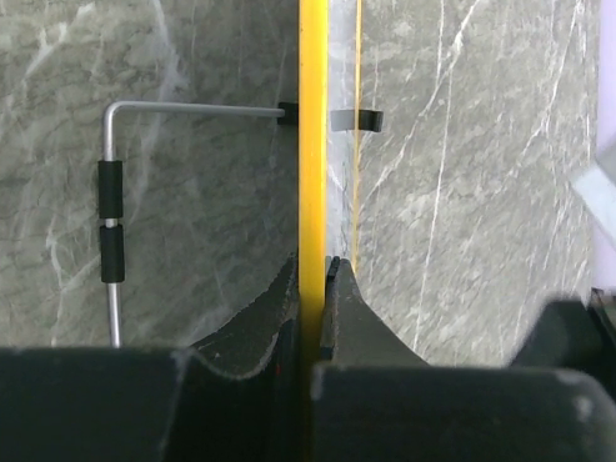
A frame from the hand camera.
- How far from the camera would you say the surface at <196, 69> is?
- 24.9 cm.
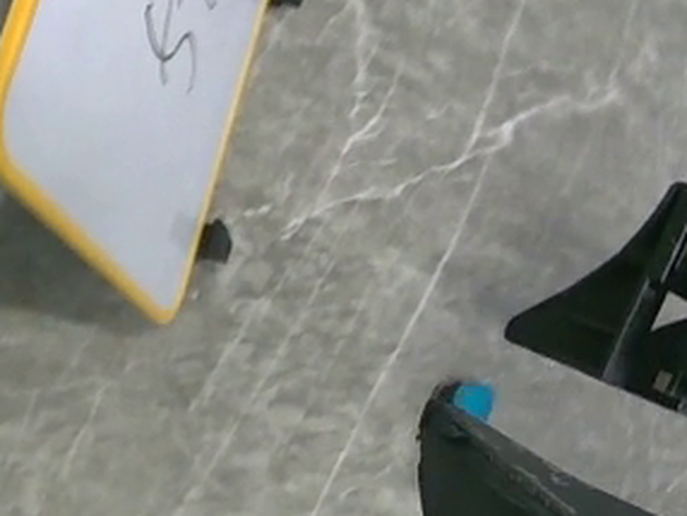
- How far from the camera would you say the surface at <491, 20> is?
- 65.9 cm.
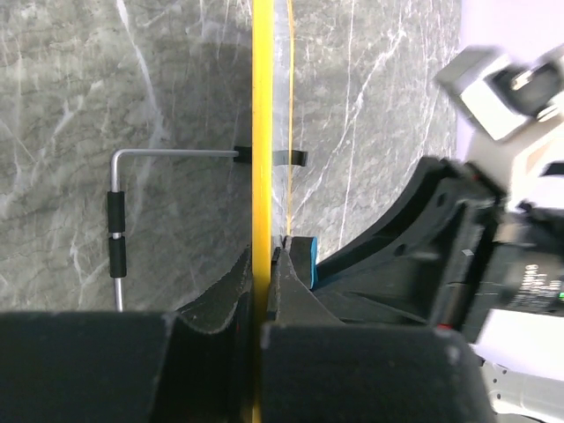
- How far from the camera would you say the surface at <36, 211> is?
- 19.2 cm.
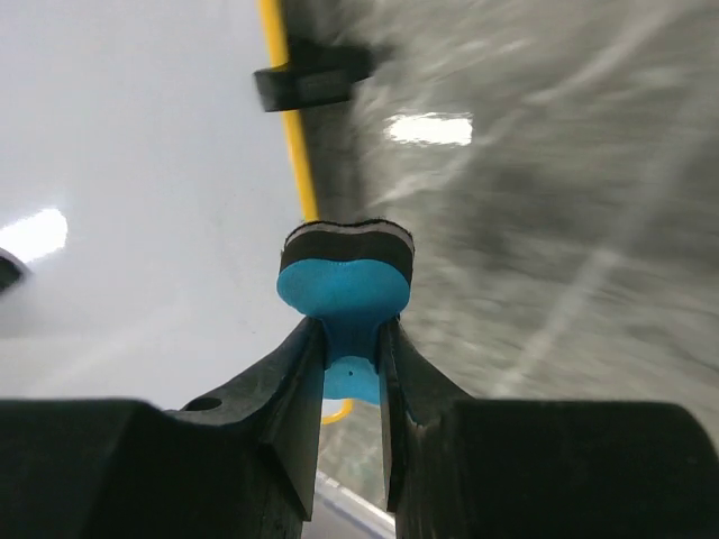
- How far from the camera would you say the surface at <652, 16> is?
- 10.1 cm.
